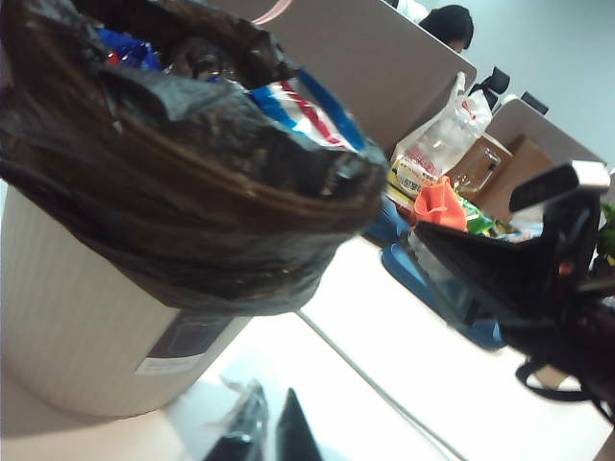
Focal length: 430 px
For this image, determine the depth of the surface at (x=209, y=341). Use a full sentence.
As far as I can tell, the surface at (x=209, y=341) is 31.2 centimetres from the camera.

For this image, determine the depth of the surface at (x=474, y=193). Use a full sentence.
As far as I can tell, the surface at (x=474, y=193) is 107.3 centimetres from the camera.

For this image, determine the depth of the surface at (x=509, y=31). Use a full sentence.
As far as I can tell, the surface at (x=509, y=31) is 456.1 centimetres from the camera.

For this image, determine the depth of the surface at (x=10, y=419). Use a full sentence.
As far as I can tell, the surface at (x=10, y=419) is 30.9 centimetres from the camera.

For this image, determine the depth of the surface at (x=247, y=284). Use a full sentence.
As far as I can tell, the surface at (x=247, y=284) is 23.3 centimetres from the camera.

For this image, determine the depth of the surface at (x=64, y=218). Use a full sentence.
As far as I can tell, the surface at (x=64, y=218) is 21.6 centimetres from the camera.

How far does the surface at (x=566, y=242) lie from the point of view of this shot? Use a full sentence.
The camera depth at the surface at (x=566, y=242) is 27.2 centimetres.

